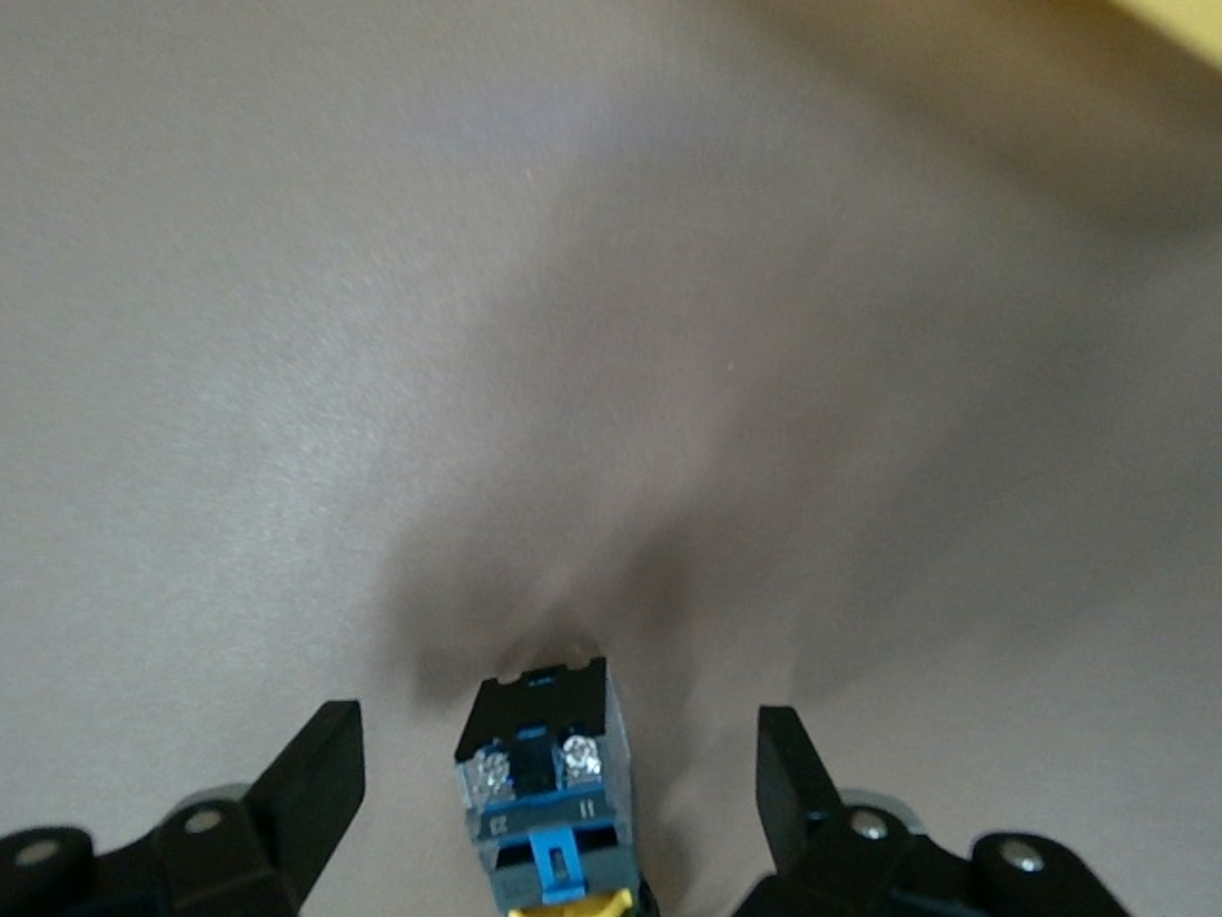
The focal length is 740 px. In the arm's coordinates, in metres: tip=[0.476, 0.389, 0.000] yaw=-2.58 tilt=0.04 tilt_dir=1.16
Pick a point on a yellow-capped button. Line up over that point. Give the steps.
Yellow-capped button: at (545, 793)
Spot straight below the gripper: (567, 730)
Gap right in the image ~ -0.002 m
Gap up in the image ~ 0.000 m
Image right, in the arm's axes = (cos(yaw), sin(yaw)) = (cos(-2.58), sin(-2.58)) = (-0.846, -0.533)
Image up, in the arm's axes = (-sin(yaw), cos(yaw)) = (0.533, -0.846)
Move = gap right * image right + gap up * image up = -0.002 * (-0.846, -0.533) + 0.000 * (0.533, -0.846) = (0.002, 0.001) m
New position = tip + move = (0.476, 0.389) + (0.002, 0.001) = (0.478, 0.390) m
Length of the move = sqrt(0.002**2 + 0.001**2) = 0.002 m
Lined up before the move (within 0.02 m)? 0.002 < 0.02, so yes
